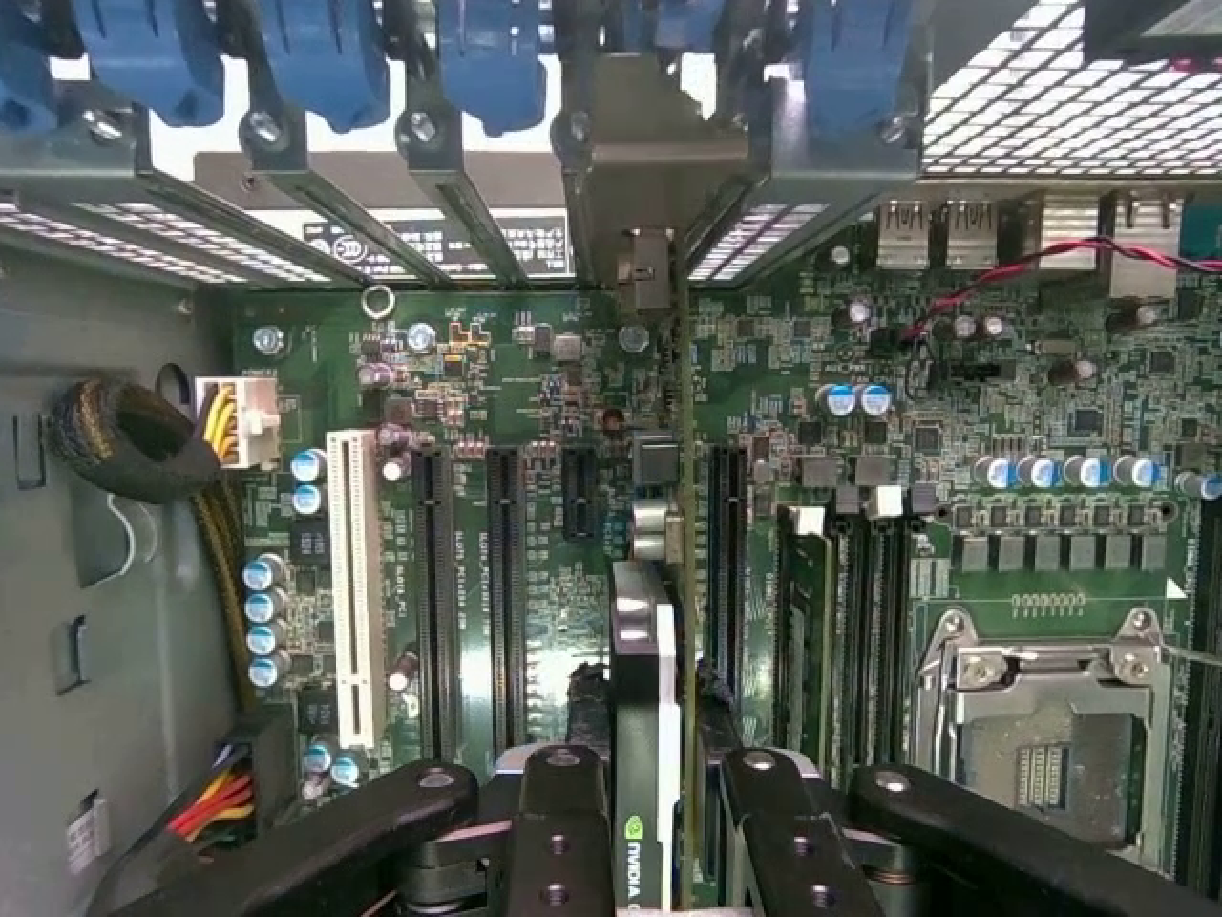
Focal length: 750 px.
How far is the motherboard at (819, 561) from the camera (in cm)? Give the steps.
True size ≈ 27.4 cm
Edge pixels: (247, 545), (1200, 573)
Apparent size = √((1200 − 247)² + (573 − 545)²) = 953 px
Distance = focal length × true size / apparent size = 750 × 27.4 / 953 = 21.6 cm
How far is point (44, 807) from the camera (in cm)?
14.5
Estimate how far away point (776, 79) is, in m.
0.096
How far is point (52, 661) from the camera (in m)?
0.148
